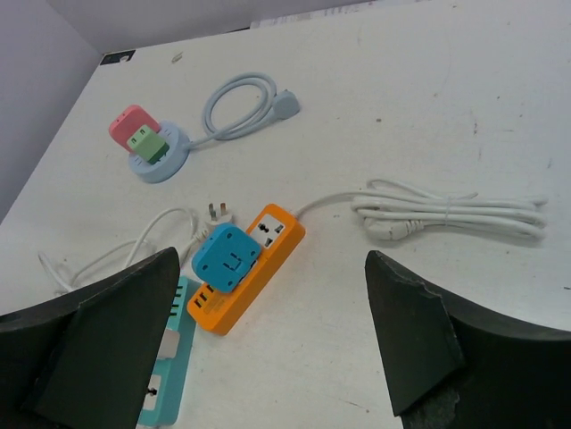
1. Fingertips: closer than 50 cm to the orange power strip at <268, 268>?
yes
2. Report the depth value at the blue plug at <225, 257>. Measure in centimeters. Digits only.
36.1
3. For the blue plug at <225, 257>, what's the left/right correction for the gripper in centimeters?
5.7 to the left
